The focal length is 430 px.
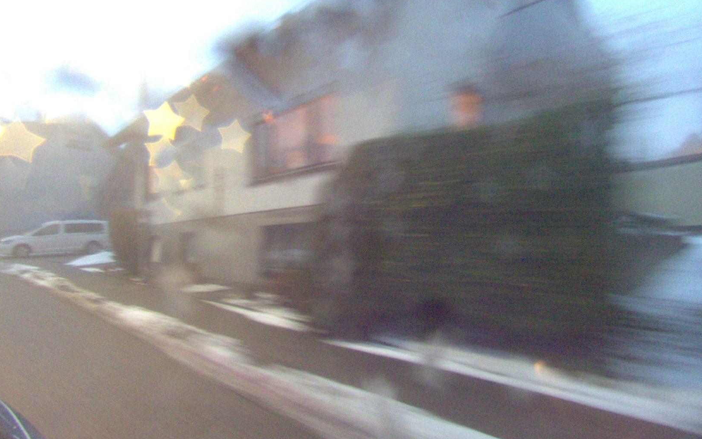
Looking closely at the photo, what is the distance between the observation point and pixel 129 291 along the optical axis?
377 inches

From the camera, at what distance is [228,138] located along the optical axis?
34.3 ft

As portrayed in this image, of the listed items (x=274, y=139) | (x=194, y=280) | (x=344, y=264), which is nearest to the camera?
(x=344, y=264)

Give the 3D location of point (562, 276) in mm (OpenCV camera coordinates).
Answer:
(1736, 457, 3466)

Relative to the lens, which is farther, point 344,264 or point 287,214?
point 287,214

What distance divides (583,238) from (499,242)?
27.4 inches

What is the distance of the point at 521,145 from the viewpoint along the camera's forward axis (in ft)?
12.5

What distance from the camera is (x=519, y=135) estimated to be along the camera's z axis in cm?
383

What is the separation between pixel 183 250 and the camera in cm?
1239

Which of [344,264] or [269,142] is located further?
[269,142]

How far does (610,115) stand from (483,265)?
1591 millimetres

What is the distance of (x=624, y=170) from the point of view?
3194 mm

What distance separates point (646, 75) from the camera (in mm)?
3334

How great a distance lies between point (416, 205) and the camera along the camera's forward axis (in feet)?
15.0

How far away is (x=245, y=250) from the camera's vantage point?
9.75 meters

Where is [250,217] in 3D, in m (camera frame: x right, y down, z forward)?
(-2.26, -0.03, 9.67)

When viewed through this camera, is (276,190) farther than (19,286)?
No

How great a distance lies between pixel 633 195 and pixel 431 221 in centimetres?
180

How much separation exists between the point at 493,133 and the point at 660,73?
135cm

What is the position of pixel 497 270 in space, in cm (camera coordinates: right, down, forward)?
(135, 45, 390)

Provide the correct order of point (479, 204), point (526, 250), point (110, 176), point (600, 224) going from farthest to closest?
point (110, 176), point (479, 204), point (526, 250), point (600, 224)

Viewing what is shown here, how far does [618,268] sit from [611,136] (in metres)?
1.00

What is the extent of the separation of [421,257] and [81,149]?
3872cm
